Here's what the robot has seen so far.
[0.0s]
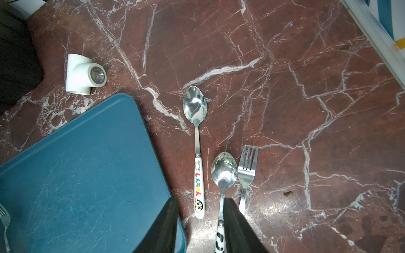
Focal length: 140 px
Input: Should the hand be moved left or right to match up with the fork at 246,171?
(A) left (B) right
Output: (B) right
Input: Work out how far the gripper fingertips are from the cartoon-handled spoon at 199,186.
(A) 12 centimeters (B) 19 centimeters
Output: (A) 12 centimeters
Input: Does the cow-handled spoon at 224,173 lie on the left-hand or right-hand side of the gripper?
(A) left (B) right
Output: (B) right
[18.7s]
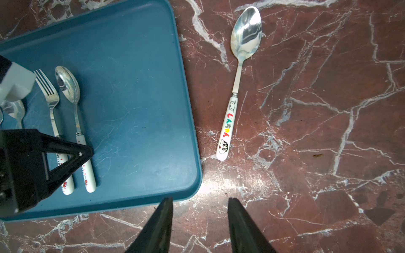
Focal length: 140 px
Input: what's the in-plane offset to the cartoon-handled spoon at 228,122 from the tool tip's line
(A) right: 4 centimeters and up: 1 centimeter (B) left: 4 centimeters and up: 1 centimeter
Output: (A) right: 4 centimeters and up: 1 centimeter
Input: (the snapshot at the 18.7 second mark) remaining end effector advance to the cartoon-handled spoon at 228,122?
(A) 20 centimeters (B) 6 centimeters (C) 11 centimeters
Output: (C) 11 centimeters
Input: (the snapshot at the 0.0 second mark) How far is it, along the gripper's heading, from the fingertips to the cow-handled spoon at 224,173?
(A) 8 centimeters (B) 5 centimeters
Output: (A) 8 centimeters
